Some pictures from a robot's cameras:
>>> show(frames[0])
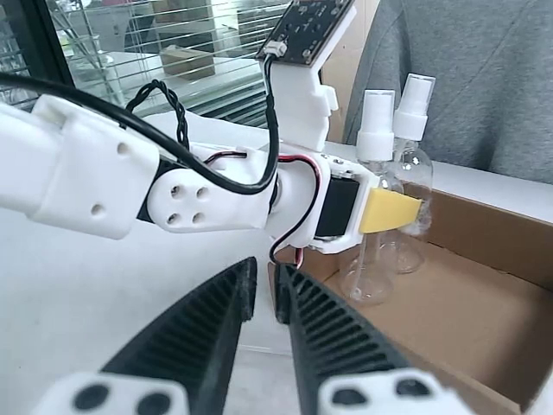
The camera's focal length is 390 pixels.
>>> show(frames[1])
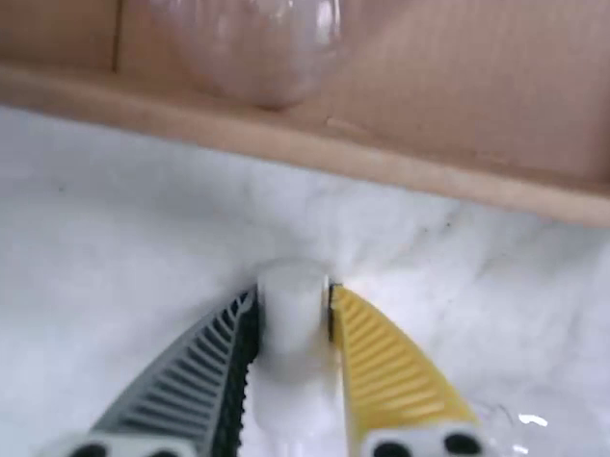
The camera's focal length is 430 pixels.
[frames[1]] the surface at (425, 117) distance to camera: 11.5 cm
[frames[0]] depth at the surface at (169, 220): 14.9 cm
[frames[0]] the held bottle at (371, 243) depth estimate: 32.6 cm
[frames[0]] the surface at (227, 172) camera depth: 16.8 cm
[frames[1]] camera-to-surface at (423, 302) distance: 12.6 cm
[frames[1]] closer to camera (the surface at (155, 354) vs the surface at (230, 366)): The surface at (230, 366)
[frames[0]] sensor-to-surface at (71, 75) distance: 68.6 cm
